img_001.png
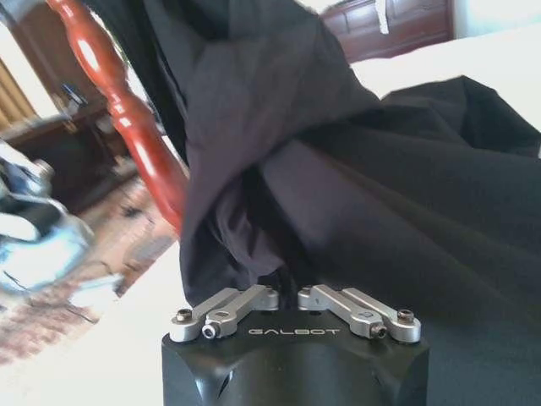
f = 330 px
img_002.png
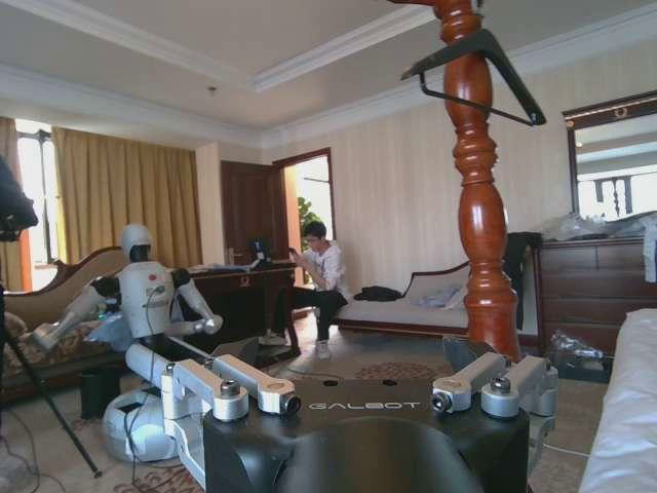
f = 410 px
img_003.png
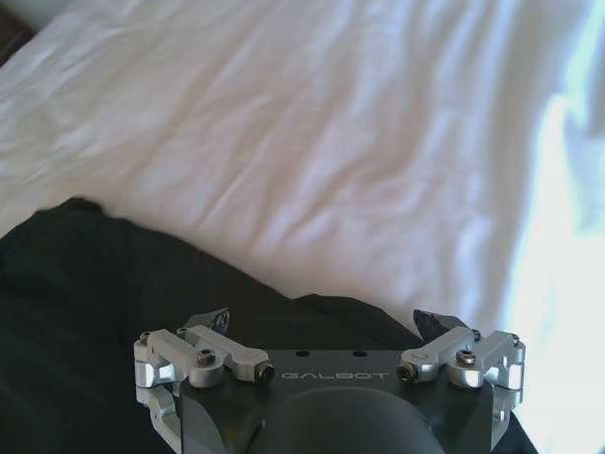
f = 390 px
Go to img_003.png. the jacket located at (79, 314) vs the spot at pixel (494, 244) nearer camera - the spot at pixel (494, 244)
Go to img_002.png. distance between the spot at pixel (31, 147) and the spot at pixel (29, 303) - 5.3 feet
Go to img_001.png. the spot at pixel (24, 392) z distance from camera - 4.2 feet
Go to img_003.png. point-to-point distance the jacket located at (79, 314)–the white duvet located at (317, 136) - 1.0 feet
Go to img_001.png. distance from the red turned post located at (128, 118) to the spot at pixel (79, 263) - 5.7 feet
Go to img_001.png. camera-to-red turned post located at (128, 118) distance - 2.3 feet
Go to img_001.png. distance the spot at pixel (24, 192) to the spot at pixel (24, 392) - 4.5 feet
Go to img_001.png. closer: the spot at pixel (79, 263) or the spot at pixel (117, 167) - the spot at pixel (79, 263)
